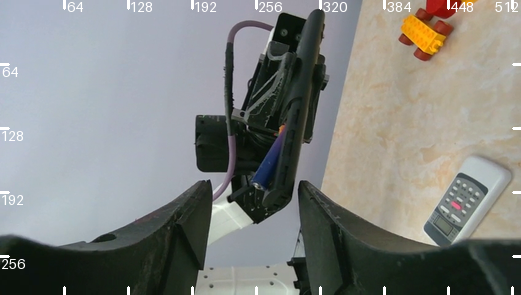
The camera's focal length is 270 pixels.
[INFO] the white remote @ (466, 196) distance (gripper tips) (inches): 13.2
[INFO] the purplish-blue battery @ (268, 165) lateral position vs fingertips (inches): 0.3 right
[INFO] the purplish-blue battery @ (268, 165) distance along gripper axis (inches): 0.3
